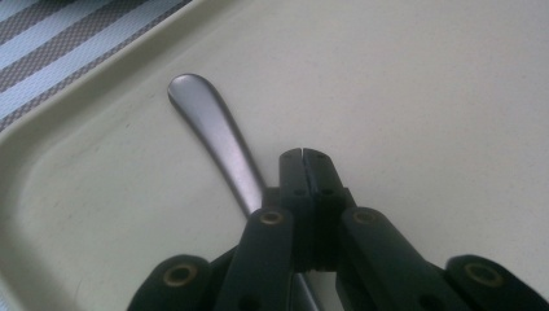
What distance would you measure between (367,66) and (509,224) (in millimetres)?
93

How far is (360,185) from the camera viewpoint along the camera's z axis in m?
0.12

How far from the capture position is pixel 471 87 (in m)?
0.14

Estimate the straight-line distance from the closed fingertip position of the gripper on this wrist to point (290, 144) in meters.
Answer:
0.01

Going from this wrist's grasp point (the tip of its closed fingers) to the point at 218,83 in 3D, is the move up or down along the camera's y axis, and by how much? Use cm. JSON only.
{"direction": "up", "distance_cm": 4.0}

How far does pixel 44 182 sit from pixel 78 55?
5.9 cm

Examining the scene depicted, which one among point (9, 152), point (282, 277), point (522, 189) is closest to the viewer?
point (282, 277)

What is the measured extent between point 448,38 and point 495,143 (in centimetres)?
5.9

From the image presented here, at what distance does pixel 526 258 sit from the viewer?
0.380ft

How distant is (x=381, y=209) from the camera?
0.12 m

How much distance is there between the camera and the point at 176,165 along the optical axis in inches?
4.50

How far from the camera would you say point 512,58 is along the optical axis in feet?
0.48

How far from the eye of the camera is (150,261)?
104mm

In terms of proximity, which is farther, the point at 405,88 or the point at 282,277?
the point at 405,88

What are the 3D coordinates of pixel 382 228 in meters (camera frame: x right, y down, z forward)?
(0.026, 0.017, 0.067)

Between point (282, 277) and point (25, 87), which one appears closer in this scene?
point (282, 277)

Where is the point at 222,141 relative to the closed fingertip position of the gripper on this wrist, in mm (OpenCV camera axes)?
(-31, -13, 2)

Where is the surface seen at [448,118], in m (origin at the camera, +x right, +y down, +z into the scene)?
(0.082, -0.018, 0.132)

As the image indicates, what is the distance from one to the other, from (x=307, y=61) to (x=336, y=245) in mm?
89

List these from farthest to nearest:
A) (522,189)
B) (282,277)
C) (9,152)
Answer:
(522,189) > (9,152) > (282,277)

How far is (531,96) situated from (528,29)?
43 millimetres

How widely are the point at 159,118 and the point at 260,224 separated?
7.5 centimetres

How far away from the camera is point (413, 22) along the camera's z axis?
0.15 meters

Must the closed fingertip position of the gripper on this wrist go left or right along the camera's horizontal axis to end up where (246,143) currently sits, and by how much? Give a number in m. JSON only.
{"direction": "left", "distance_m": 0.021}

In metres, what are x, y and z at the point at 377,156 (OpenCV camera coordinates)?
(0.045, 0.000, 0.123)

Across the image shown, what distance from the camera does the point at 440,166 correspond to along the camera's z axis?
0.12 meters

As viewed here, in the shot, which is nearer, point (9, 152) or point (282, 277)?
point (282, 277)
